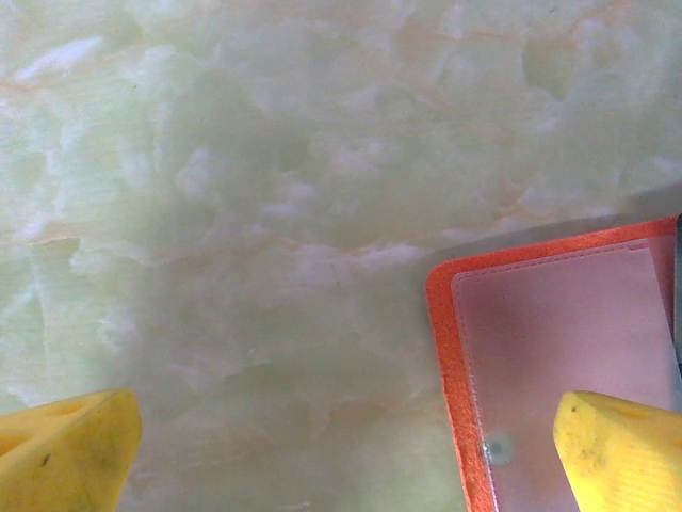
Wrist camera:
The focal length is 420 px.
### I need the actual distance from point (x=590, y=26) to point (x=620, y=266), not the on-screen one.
74 mm

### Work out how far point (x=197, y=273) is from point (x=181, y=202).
23 mm

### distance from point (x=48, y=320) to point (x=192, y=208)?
55 mm

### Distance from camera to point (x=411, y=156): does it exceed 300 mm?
no

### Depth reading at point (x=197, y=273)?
125 mm

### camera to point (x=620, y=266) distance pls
118 mm

